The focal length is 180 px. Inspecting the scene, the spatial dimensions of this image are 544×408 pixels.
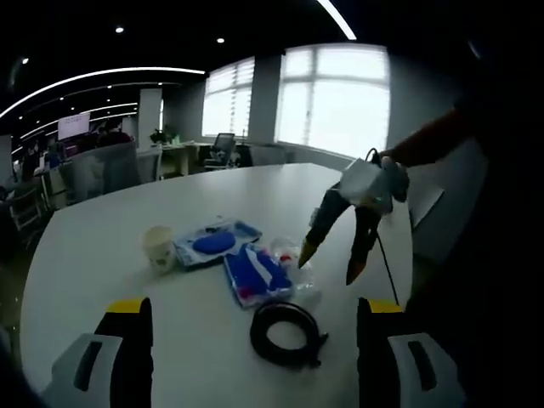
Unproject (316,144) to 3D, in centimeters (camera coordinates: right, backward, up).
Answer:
(76.3, -242.1, 103.0)

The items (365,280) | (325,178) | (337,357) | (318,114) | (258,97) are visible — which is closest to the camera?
(337,357)

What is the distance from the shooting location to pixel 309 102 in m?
2.24

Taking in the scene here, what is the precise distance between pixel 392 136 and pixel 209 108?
13.711 ft

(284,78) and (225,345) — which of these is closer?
(225,345)

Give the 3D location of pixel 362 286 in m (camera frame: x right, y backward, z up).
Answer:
(0.215, -0.330, -0.156)

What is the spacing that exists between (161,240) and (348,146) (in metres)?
2.41

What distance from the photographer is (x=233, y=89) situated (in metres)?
3.22

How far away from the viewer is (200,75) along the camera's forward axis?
12.217ft

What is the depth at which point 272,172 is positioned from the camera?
115.8 cm

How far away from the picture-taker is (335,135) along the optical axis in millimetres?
2170

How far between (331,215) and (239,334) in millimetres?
232

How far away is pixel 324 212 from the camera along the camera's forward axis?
10.09 inches

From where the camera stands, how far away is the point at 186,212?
586 millimetres

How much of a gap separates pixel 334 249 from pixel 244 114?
3547 mm

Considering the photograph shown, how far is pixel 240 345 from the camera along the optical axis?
0.22 m

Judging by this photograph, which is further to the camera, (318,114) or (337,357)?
(318,114)

